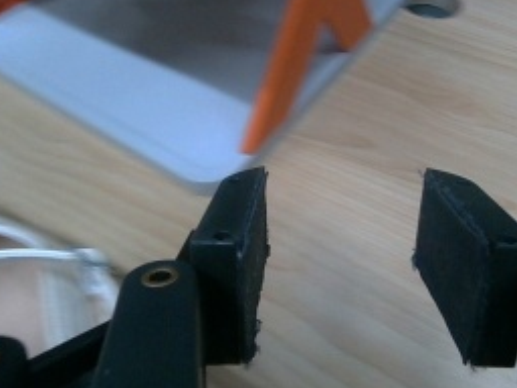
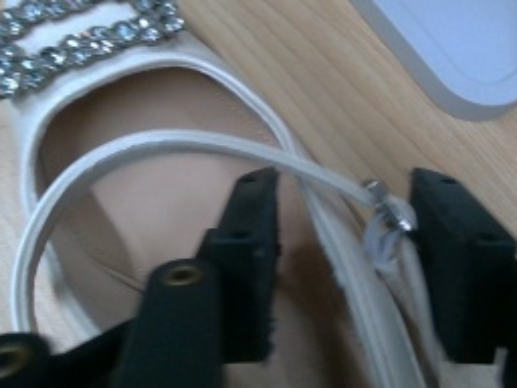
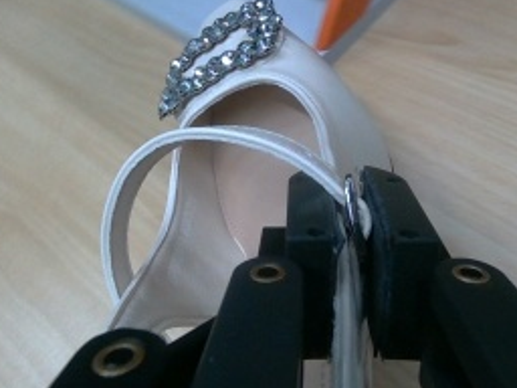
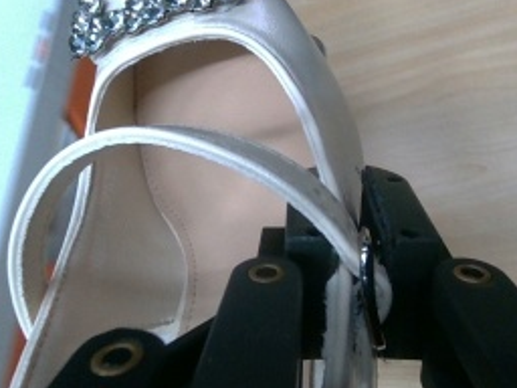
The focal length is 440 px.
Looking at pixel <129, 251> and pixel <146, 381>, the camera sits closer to pixel <146, 381>.
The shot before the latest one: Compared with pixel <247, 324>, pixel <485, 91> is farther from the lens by 6in.
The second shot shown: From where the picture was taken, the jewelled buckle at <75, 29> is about 5in away.
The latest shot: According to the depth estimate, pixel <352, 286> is 3in from the camera.
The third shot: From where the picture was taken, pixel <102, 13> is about 12in away.
